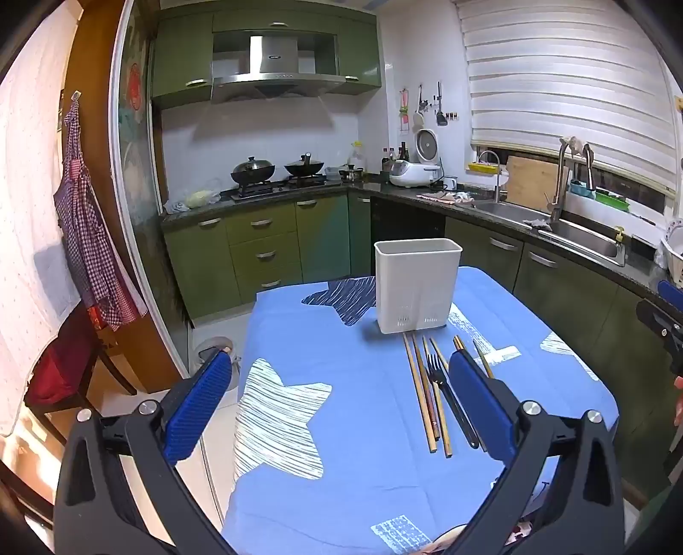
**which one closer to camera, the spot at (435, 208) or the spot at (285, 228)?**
spot at (435, 208)

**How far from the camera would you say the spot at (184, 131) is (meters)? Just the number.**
1.54

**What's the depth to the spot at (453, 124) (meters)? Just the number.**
1.43

